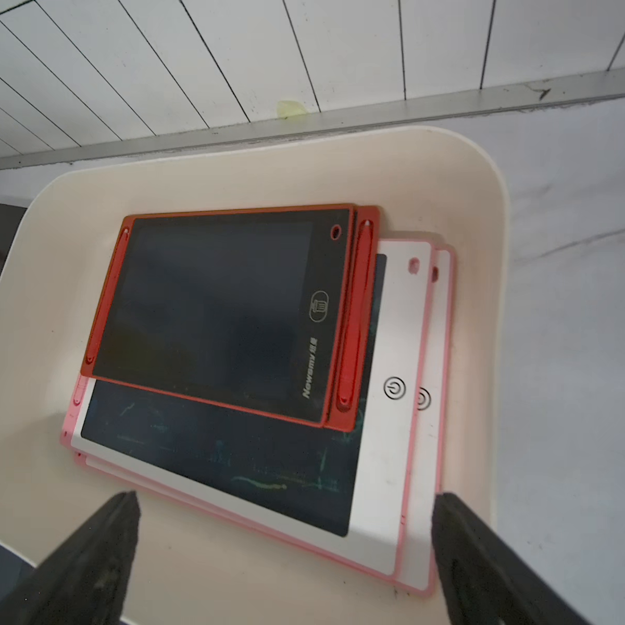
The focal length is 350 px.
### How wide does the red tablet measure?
Roughly 14.5 cm.

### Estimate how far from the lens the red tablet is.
Roughly 26.8 cm.

